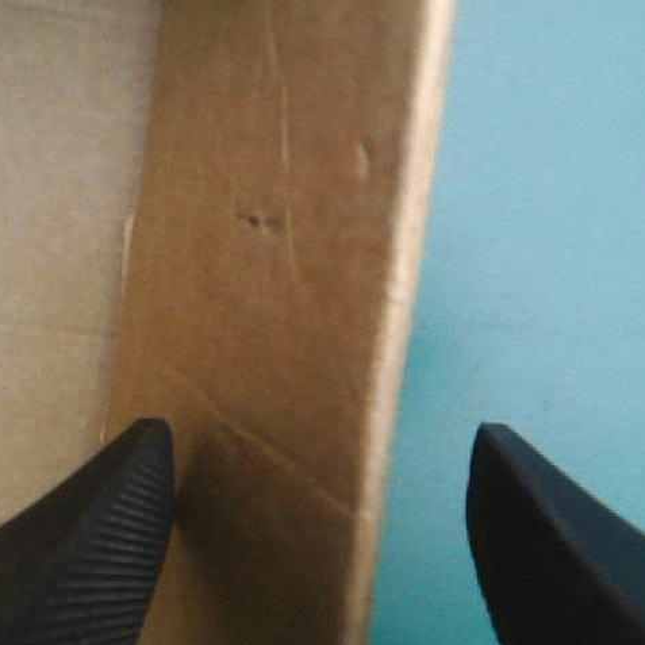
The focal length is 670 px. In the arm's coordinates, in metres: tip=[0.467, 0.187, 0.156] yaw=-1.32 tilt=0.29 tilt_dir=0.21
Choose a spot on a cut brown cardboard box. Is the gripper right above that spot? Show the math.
Cut brown cardboard box: pixel (260, 334)
Spot straight below the gripper: (322, 468)
Error right in the picture ≈ -0.011 m
Error up in the picture ≈ 0.026 m
Picture right, in the arm's axes = (cos(yaw), sin(yaw)) = (cos(-1.32), sin(-1.32)) = (0.248, -0.969)
Picture up, in the arm's axes = (-sin(yaw), cos(yaw)) = (0.969, 0.248)
Move = error right × picture right + error up × picture up = -0.011 × (0.248, -0.969) + 0.026 × (0.969, 0.248) = (0.022, 0.017) m
Goal = tip + move = (0.467, 0.187) + (0.022, 0.017) = (0.489, 0.204) m
Length of the move = √(0.022² + 0.017²) = 0.028 m
Lined up (within 0.02 m)? 0.028 ≥ 0.02, so no
